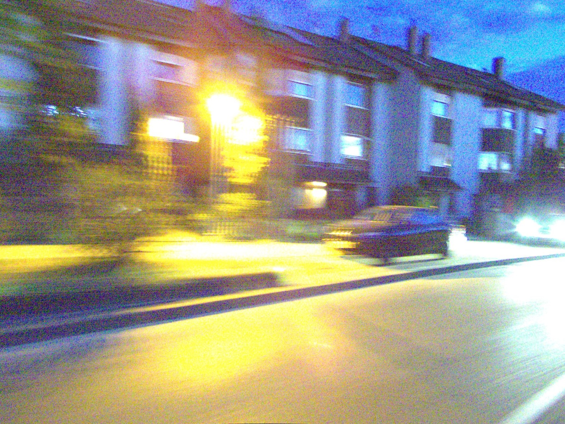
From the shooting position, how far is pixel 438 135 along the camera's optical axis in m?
19.7

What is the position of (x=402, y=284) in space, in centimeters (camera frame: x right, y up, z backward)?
(243, -141, -717)

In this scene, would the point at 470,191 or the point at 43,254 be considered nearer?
the point at 43,254

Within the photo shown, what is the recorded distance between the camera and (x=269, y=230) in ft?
38.8

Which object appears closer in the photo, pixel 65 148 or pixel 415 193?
pixel 65 148

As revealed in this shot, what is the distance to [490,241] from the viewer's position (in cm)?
1661

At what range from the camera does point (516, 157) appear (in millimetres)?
23086

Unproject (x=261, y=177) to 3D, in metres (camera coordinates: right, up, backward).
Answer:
(-0.68, 1.10, -11.49)

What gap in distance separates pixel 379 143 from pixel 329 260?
1344cm

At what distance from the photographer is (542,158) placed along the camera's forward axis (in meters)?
20.5

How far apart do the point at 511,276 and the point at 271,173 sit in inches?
285

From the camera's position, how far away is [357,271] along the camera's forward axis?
7582 millimetres

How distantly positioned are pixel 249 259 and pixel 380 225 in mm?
3613

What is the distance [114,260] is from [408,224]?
23.0 feet

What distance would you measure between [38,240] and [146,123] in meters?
3.96

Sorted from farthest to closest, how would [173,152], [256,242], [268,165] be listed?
[173,152], [268,165], [256,242]

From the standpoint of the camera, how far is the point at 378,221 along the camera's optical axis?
9282 millimetres

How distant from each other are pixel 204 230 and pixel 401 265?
5721 mm

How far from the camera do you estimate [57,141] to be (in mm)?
8660

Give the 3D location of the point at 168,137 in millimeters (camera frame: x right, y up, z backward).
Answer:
(-5254, 3290, -15891)

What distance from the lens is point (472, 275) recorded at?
857 centimetres

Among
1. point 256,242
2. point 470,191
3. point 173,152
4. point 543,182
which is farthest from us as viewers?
point 470,191
